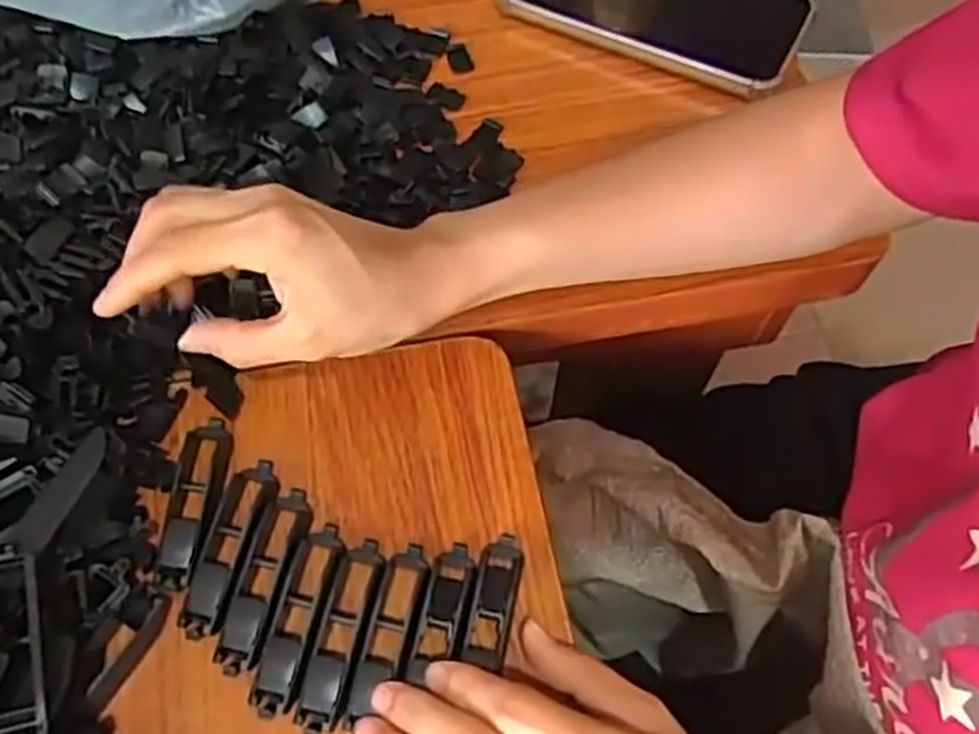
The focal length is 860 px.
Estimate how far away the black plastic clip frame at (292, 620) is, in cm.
34.2
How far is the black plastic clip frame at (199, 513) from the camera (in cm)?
36.5
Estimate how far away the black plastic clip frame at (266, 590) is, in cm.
34.7
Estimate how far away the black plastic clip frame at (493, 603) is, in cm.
34.5
